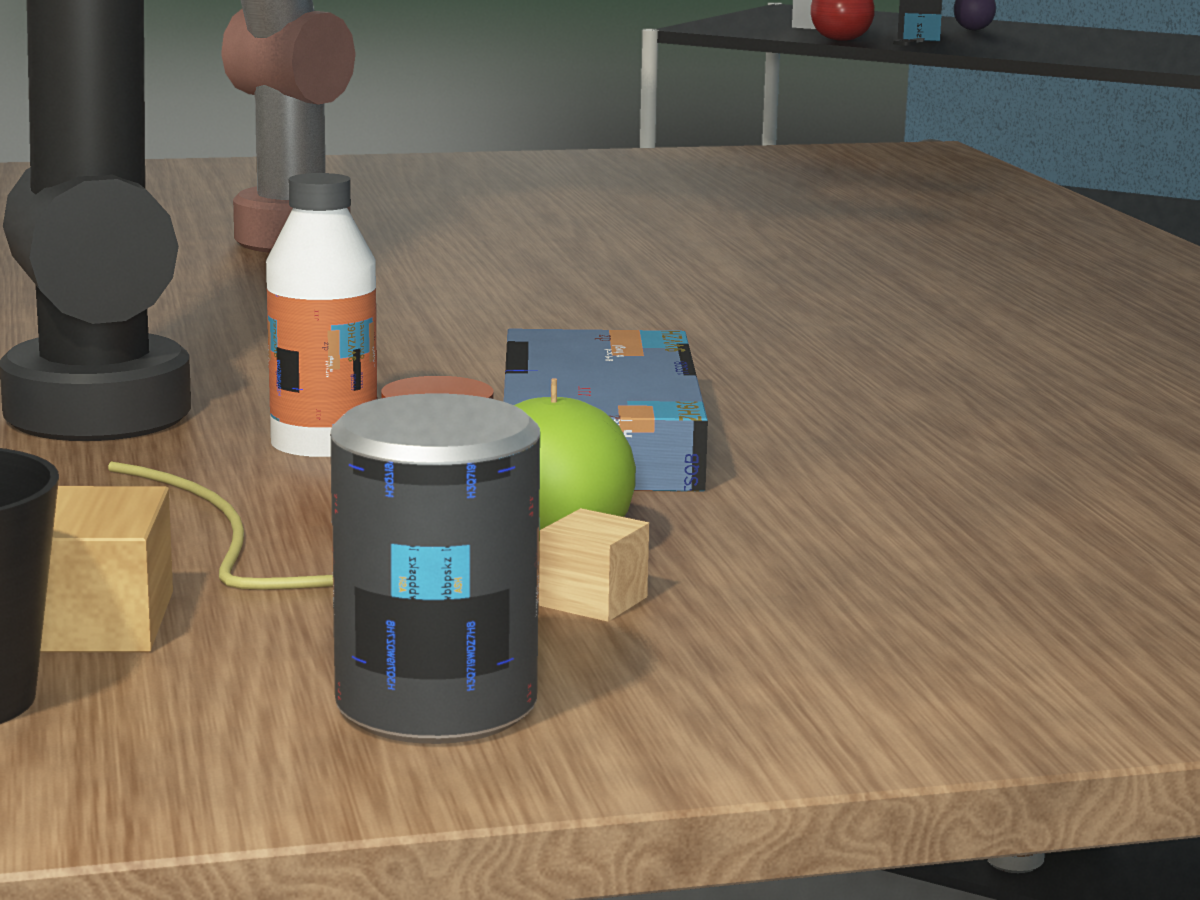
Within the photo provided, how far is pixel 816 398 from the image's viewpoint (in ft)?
4.018

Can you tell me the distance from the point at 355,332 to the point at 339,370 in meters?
0.020

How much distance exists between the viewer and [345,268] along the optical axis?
108.4cm

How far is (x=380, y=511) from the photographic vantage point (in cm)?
76.5

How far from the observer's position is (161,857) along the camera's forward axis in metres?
0.707

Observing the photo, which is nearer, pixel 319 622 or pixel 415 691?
pixel 415 691

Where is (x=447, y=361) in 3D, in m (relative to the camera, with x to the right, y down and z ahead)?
(-0.087, -0.051, 1.283)

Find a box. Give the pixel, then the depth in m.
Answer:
(624,388), 1.103 m

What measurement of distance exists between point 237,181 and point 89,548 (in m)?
0.982

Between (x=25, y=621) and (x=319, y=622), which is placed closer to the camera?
(x=25, y=621)

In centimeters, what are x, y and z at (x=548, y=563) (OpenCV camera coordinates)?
(-2.1, 4.6, 91.3)

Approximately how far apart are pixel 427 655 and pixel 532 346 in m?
0.420

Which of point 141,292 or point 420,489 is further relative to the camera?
point 141,292

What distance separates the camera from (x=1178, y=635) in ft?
2.964

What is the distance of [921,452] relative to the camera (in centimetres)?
113.4

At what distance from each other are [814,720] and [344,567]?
18.0 cm

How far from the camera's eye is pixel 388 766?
773mm

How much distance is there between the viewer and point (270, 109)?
1531mm
